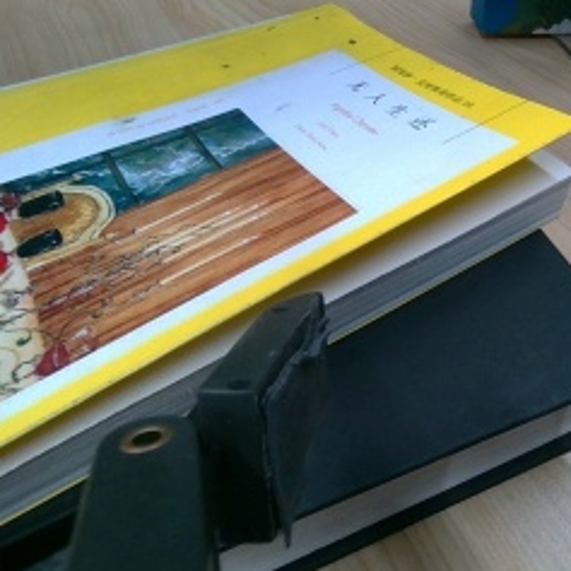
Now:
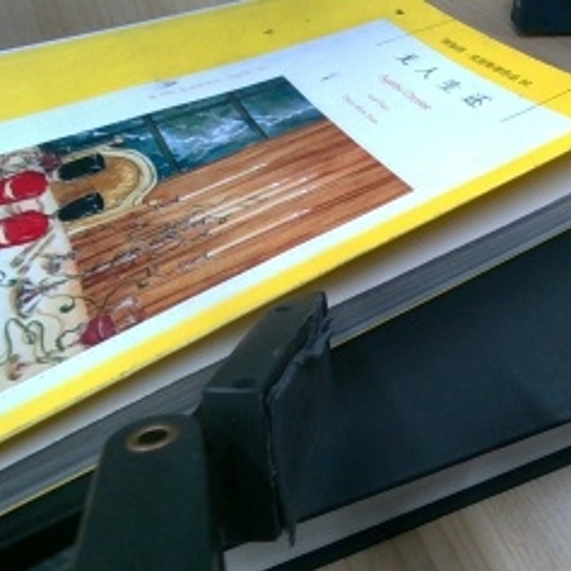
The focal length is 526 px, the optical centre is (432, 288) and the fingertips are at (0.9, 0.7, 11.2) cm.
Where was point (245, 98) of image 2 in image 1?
[201, 131]
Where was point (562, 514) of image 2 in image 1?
[524, 517]
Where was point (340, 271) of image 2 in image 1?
[287, 292]
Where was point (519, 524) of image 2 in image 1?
[487, 527]
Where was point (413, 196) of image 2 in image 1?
[357, 217]
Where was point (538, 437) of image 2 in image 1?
[510, 433]
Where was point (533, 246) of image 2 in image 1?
[483, 259]
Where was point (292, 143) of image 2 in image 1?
[246, 172]
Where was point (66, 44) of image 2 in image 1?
[27, 87]
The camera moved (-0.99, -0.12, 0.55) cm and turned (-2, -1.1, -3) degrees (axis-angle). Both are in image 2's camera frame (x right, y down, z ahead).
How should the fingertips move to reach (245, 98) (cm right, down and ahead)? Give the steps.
Same point in image 1: (201, 131)
Lens distortion: small
Without the rotation = (201, 131) rotated by (2, 1.1, 3) degrees = (219, 100)
Parallax in x = 219 − 245 = -26 px
Pixels from centre = 219 − 432 = -213 px
Depth = (focal length × move right − pixels from centre × move ahead) ÷ parallax = (526 × (-0.99) − (-213) × 0.55) ÷ (-26) = (-520.74 − (-117.15)) ÷ (-26) = -403.59 ÷ (-26) = 15.5 cm
Right of the camera = (x − centre x) × depth ÷ focal length = (245 − 432) × 15.5 ÷ 526 = -5.5 cm
Down from the camera = (y − centre y) × depth ÷ focal length = (98 − 288) × 15.5 ÷ 526 = -5.6 cm
From the fingertips = (right, down, depth) − fingertips = (-5.5, -5.6, 15.5) − (0.9, 0.7, 11.2) = (-6.4, -6.3, 4.3) cm
Between the fingers? no
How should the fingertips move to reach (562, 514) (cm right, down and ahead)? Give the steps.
Same point in image 1: (524, 517)
Lens distortion: small
Without the rotation = (524, 517) rotated by (2, 1.1, 3) degrees = (522, 501)
Parallax in x = 522 − 562 = -40 px
Pixels from centre = 522 − 432 = 90 px
Depth = (focal length × move right − pixels from centre × move ahead) ÷ parallax = (526 × (-0.99) − 90 × 0.55) ÷ (-40) = (-520.74 − 49.5) ÷ (-40) = -570.24 ÷ (-40) = 14.3 cm
Right of the camera = (x − centre x) × depth ÷ focal length = (562 − 432) × 14.3 ÷ 526 = 3.5 cm
Down from the camera = (y − centre y) × depth ÷ focal length = (514 − 288) × 14.3 ÷ 526 = 6.1 cm
From the fingertips = (right, down, depth) − fingertips = (3.5, 6.1, 14.3) − (0.9, 0.7, 11.2) = (2.6, 5.4, 3.1) cm
Between the fingers? no
